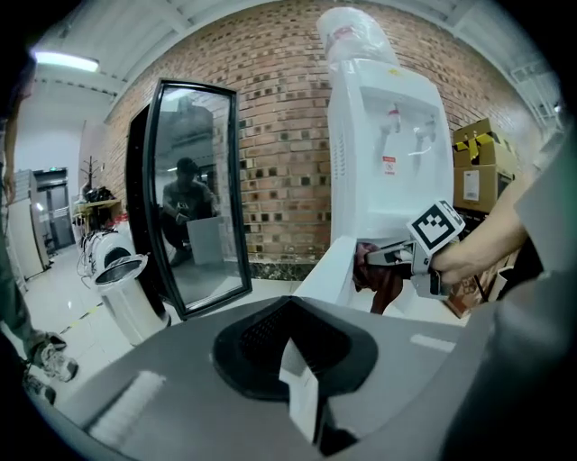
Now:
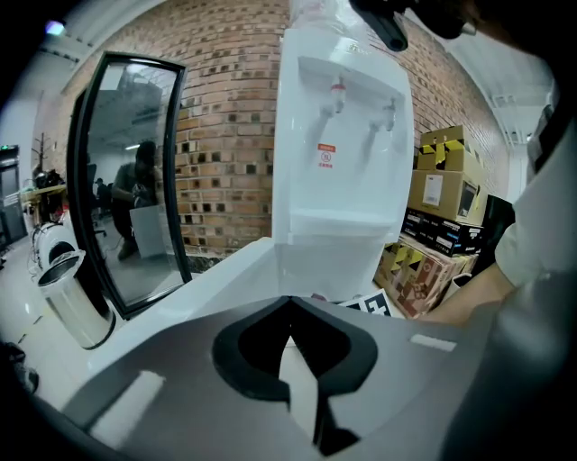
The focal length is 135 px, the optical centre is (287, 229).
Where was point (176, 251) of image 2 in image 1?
[240, 258]
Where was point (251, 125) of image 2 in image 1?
[302, 142]
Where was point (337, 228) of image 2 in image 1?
[405, 223]
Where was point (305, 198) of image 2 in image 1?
[376, 201]
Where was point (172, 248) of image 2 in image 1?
[234, 255]
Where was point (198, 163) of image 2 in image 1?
[256, 178]
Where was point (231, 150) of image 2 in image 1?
[286, 165]
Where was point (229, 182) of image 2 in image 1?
[286, 193]
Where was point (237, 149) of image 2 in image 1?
[291, 164]
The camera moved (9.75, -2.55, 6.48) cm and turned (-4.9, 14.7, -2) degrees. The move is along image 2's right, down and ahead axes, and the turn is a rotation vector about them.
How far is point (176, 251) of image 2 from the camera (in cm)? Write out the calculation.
In image 1: (240, 258)
Lens distortion: too large to triangulate
Estimated depth ≈ 48.7 cm
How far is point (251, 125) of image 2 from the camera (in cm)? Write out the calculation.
In image 1: (302, 142)
Lens distortion: too large to triangulate
Estimated depth ≈ 50.4 cm
